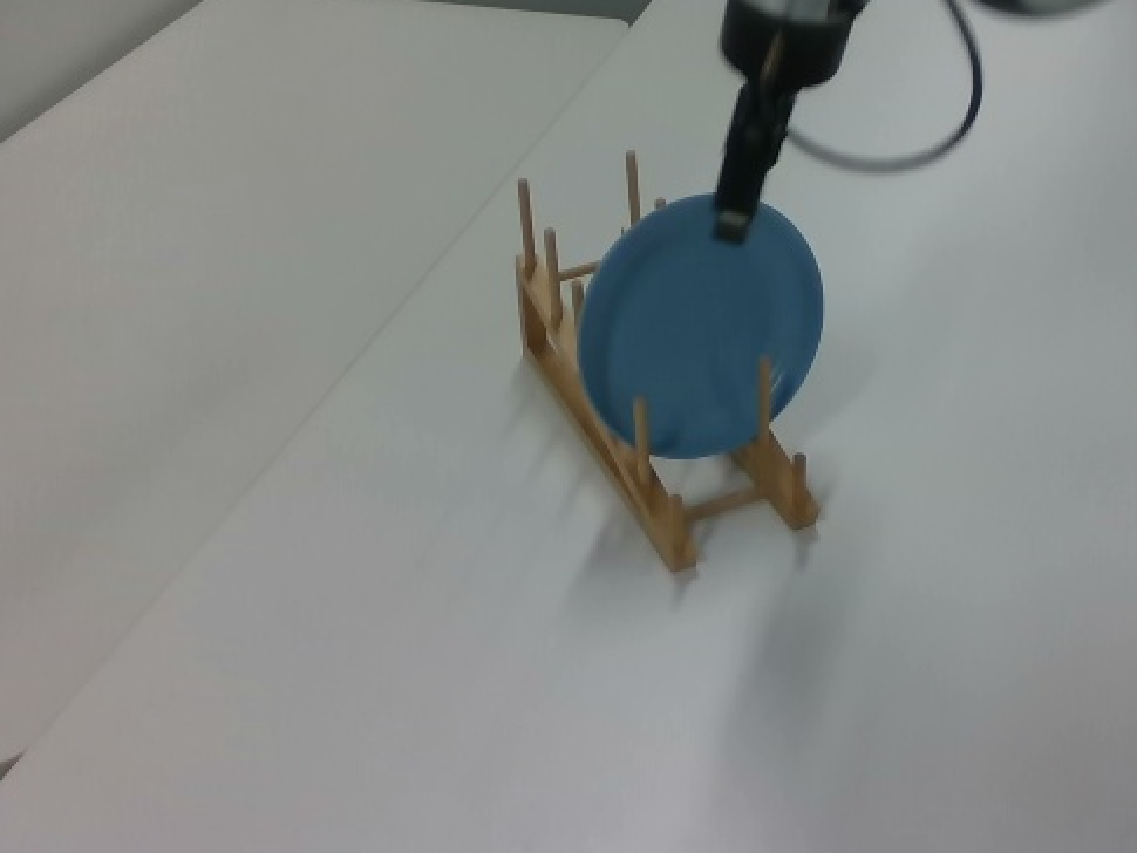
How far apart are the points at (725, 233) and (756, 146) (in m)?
0.087
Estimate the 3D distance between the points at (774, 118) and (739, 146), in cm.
3.3
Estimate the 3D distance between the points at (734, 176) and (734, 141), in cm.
2.4
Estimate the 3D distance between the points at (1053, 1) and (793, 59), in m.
0.168
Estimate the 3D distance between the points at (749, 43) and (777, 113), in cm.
4.8
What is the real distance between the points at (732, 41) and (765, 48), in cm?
2.5
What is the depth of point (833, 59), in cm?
82.7
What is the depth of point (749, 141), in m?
0.827
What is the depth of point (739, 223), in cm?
89.0
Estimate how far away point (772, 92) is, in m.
0.835
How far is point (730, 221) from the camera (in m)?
0.890
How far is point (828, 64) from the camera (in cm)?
82.7
